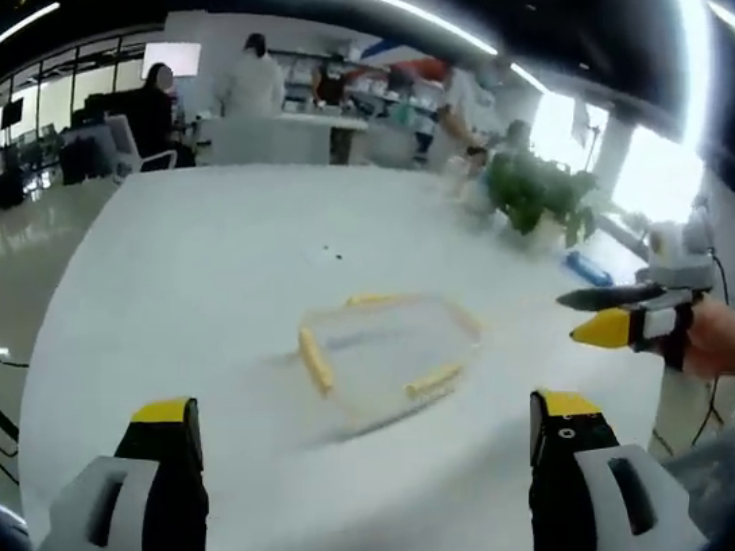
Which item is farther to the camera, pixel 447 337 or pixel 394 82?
pixel 394 82

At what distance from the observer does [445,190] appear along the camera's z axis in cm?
96.3

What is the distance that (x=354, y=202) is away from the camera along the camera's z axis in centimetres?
71.8

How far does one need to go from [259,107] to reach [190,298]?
2.00 meters

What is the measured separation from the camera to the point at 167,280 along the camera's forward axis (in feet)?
1.11

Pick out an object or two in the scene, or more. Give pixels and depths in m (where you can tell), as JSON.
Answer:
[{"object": "clear plastic container", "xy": [385, 353]}, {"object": "white table", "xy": [194, 294], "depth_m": 0.335}]

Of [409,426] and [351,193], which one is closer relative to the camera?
[409,426]

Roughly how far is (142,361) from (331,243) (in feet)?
1.23

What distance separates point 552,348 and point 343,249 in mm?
401

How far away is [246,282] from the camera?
1.249 ft

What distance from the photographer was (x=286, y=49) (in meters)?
3.40

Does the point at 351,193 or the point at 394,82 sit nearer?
the point at 351,193

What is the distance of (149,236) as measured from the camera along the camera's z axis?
414mm

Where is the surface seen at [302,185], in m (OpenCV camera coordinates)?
(-0.181, -0.252, 0.761)

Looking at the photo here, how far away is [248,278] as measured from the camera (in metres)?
0.39

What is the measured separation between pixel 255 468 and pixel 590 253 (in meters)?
1.23

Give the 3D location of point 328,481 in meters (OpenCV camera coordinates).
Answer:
(-0.032, 0.174, 0.194)

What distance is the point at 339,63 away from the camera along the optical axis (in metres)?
3.69
